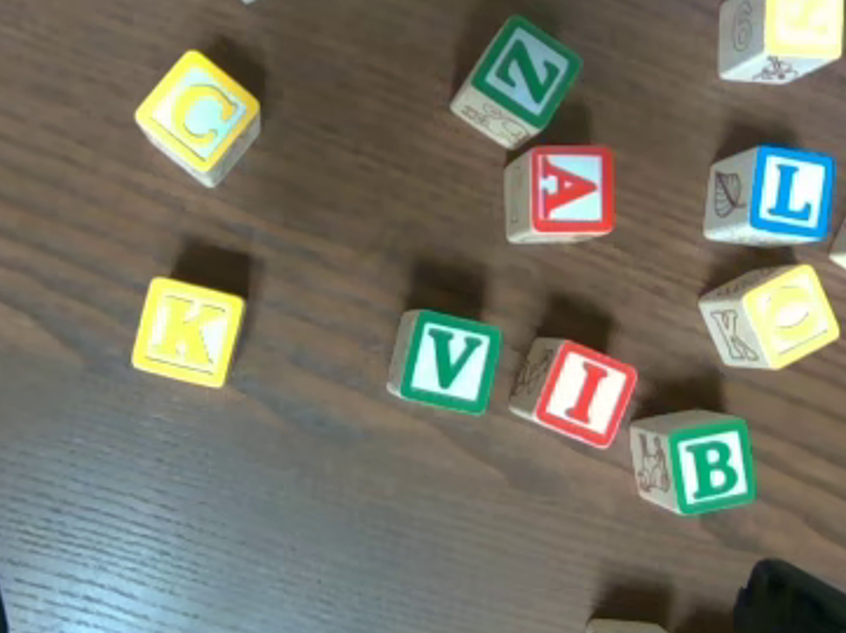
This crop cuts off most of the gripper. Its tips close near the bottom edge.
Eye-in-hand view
You point straight at the yellow-faced cube at pixel column 200, row 111 after moving 5 centimeters left and 3 centimeters up.
Reaching the red-faced cube at pixel column 558, row 179 means the fingers travel 7 centimeters right, 1 centimeter up and 18 centimeters forward.
Ignoring sideways offset, the yellow-faced cube at pixel column 200, row 111 is ahead of the fingertips along the approach axis by 18 centimeters.
